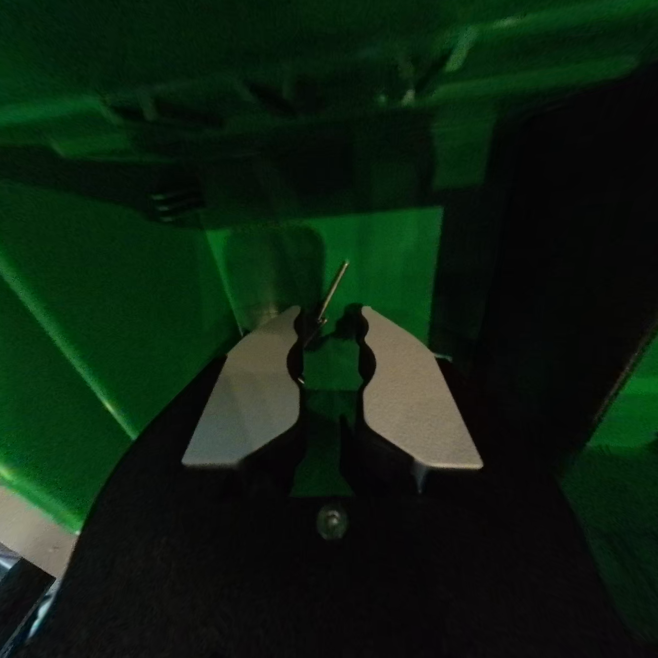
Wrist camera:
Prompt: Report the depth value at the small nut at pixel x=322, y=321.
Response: The photo places the small nut at pixel x=322, y=321 at a depth of 147 mm.

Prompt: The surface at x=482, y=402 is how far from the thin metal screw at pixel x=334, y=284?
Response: A straight line from the thin metal screw at pixel x=334, y=284 to the surface at x=482, y=402 would be 81 mm long.

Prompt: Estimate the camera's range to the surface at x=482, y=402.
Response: Seen from the camera, the surface at x=482, y=402 lies at a depth of 78 mm.

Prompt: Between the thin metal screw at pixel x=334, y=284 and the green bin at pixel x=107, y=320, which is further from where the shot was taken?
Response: Comparing how far the green bin at pixel x=107, y=320 and the thin metal screw at pixel x=334, y=284 are from the camera, the farther is the thin metal screw.

